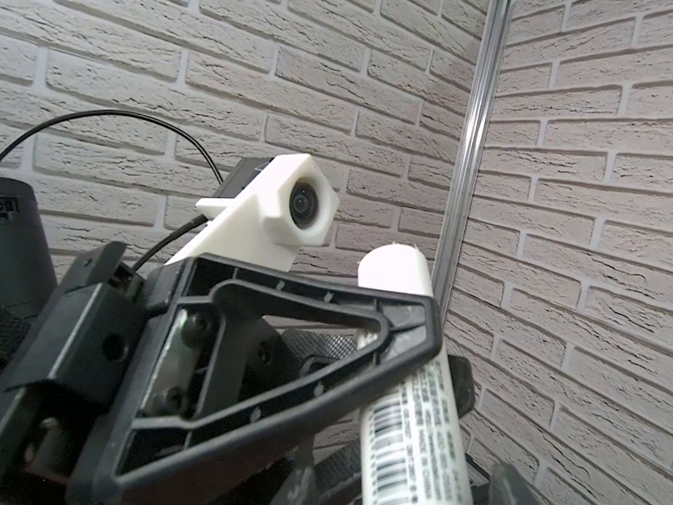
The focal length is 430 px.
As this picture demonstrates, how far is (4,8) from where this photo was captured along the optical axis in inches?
22.20

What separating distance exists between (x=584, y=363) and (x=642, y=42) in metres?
0.461

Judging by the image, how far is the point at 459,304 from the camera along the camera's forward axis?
0.894 metres

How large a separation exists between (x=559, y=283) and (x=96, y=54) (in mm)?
735

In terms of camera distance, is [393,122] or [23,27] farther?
[393,122]

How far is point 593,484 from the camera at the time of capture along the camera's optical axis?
1.929 ft

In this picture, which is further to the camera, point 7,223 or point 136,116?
point 136,116

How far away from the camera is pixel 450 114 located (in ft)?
2.772

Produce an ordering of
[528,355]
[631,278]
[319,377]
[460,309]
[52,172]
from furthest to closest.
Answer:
[460,309]
[528,355]
[52,172]
[631,278]
[319,377]

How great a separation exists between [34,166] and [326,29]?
0.444m

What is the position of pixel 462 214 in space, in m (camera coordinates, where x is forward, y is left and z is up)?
(0.882, -0.271, 0.075)

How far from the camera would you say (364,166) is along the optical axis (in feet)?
2.602

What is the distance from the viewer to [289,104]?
0.714 metres

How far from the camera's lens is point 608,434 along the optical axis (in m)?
0.574

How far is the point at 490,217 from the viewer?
32.81 inches

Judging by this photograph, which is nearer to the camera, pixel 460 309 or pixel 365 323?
pixel 365 323

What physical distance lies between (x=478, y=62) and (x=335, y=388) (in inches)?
34.72

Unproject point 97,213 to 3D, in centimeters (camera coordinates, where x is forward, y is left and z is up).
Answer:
(64.4, 31.4, 5.0)

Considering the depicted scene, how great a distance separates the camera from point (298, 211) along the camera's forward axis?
20.1 cm

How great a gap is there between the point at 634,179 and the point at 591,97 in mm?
157

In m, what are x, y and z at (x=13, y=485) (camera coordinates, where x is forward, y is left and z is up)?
(0.123, 0.079, -0.054)

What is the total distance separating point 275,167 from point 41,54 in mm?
537

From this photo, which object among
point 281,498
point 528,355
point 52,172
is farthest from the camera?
point 528,355
